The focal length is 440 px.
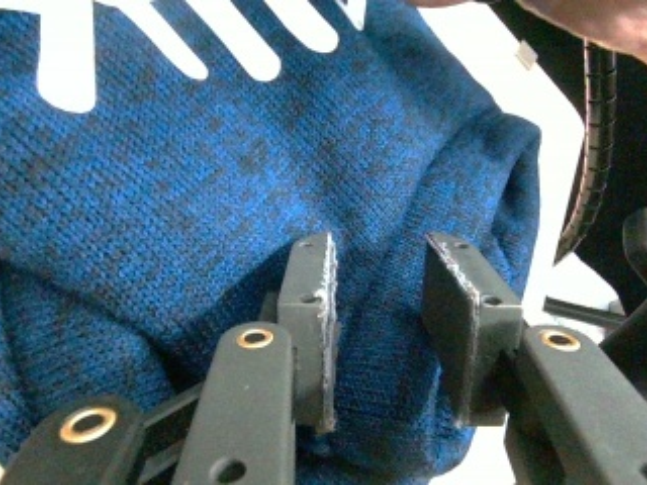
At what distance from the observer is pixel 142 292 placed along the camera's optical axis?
80 millimetres

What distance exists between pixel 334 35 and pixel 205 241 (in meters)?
0.09

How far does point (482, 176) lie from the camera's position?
0.505ft

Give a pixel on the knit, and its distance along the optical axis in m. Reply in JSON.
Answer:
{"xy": [164, 203], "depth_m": 0.085}

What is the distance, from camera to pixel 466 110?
0.17m

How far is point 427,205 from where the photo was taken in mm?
137

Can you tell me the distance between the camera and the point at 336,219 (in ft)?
0.39

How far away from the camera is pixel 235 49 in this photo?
11.3 cm

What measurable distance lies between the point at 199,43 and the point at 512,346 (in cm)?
9.4

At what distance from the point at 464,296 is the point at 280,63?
0.08 meters

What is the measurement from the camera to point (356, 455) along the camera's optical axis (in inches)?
3.63

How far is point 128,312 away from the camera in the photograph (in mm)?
78

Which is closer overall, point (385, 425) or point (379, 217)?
point (385, 425)

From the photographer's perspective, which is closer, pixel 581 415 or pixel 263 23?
pixel 581 415

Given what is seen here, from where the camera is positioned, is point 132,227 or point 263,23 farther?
point 263,23

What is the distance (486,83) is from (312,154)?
0.764 ft

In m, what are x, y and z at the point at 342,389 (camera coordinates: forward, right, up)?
(0.096, 0.004, -0.032)

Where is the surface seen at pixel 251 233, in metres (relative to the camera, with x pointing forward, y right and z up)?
(0.095, -0.015, 0.002)
